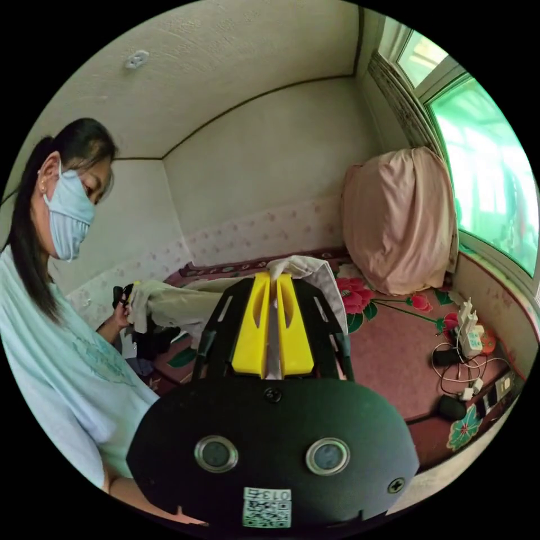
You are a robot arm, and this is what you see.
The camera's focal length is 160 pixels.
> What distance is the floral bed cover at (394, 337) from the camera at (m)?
0.53 m
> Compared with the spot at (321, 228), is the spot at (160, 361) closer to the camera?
Yes
